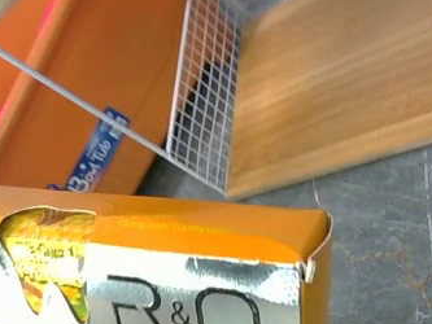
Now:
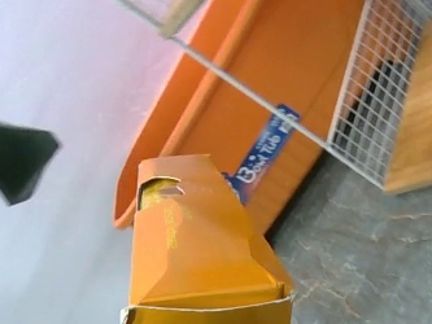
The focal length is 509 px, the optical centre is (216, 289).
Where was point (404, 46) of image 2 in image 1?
[227, 47]
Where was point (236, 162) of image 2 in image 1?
[66, 172]
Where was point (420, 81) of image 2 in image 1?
[247, 84]
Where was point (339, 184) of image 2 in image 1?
[176, 190]
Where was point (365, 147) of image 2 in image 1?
[201, 152]
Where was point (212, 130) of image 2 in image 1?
[34, 139]
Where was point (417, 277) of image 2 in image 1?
hidden
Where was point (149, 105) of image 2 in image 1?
out of view
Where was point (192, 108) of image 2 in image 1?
[8, 115]
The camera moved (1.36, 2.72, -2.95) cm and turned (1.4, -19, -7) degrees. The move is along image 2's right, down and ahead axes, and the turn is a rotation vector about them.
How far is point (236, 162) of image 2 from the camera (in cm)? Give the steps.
In image 1: (66, 172)
Lens distortion: small
Without the rotation = (66, 172) rotated by (-1.4, 19, 7) degrees = (253, 182)
Disparity in y = 182 - 162 = 20 px
Pixels from centre = 182 - 289 = -107 px
Depth = (focal length · move down - pixels from centre · move ahead) / disparity = (509 · 2.72 - (-107) · (-2.95)) / 20 = (1384.48 - 315.65) / 20 = 1068.83 / 20 = 53.4 cm
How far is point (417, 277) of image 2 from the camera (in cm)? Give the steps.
In image 1: hidden, so can't triangulate
Depth ≈ 39.8 cm
